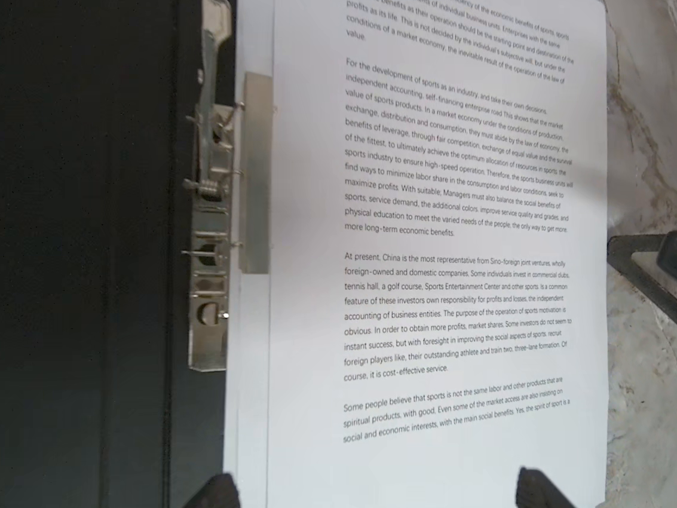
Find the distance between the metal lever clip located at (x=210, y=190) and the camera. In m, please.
0.165 metres
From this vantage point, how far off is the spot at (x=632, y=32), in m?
0.263 metres
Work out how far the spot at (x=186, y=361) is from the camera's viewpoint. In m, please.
0.160 metres
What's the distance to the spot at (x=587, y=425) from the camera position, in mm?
230 millimetres
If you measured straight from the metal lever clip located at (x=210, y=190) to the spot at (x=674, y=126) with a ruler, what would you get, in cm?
32.3 centimetres
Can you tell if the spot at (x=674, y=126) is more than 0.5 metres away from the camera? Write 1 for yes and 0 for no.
0
